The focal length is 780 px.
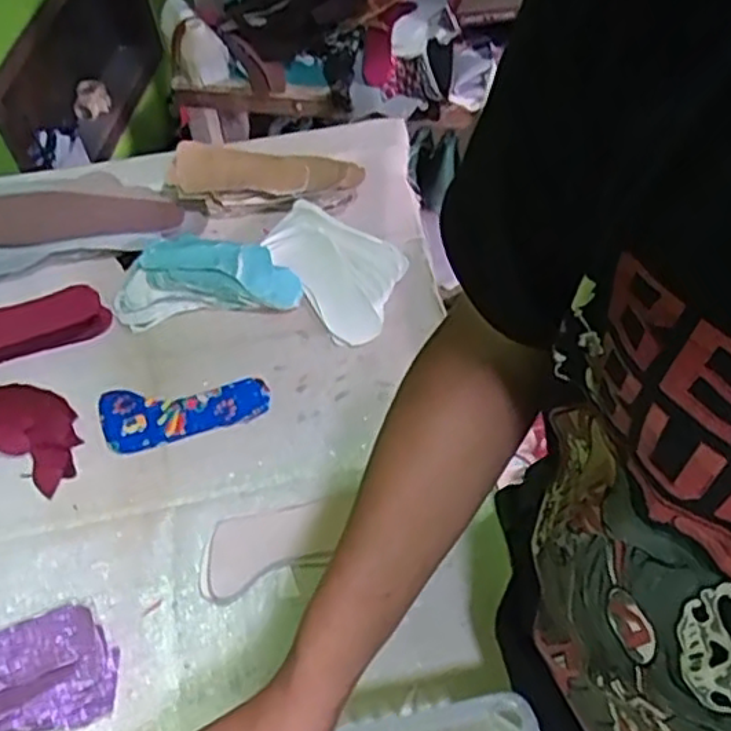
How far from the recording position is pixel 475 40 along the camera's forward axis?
47.05 inches

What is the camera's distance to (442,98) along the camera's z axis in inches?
47.23

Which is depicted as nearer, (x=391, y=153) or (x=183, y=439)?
(x=183, y=439)

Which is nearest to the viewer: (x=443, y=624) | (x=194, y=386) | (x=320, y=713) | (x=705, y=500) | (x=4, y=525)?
(x=705, y=500)

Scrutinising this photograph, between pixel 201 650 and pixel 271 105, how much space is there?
2.951ft

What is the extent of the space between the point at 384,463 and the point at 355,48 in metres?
0.91

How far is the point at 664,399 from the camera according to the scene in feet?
0.92

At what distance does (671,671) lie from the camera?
0.33 metres

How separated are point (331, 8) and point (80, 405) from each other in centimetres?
73.9

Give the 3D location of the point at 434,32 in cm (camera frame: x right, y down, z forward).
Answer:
(10.6, -51.2, 120.3)

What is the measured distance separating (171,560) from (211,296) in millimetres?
302

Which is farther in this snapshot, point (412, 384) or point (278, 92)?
point (278, 92)

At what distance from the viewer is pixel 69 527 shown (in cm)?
77.3

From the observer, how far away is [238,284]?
882 millimetres

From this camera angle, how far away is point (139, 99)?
1825 millimetres

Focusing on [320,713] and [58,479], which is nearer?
[320,713]

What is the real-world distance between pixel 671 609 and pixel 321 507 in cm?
46.9

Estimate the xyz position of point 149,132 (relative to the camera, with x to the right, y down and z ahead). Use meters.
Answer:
(-0.522, -0.562, 1.894)

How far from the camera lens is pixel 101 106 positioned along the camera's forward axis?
1.71 metres

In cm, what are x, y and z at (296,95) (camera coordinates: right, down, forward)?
(-11.1, -43.4, 126.0)

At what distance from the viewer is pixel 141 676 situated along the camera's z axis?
696 millimetres

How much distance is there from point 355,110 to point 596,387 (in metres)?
1.01

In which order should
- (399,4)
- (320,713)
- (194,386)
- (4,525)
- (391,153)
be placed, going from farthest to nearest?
(399,4)
(391,153)
(194,386)
(4,525)
(320,713)
